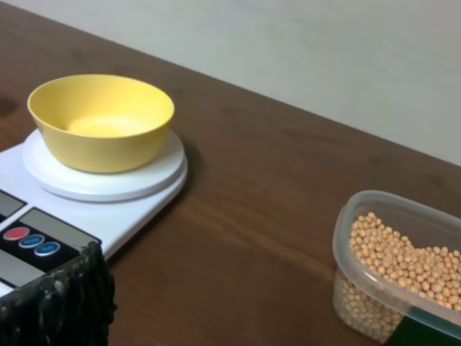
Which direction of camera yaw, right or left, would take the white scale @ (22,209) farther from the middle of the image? Right.
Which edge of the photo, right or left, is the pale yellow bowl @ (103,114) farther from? Right.
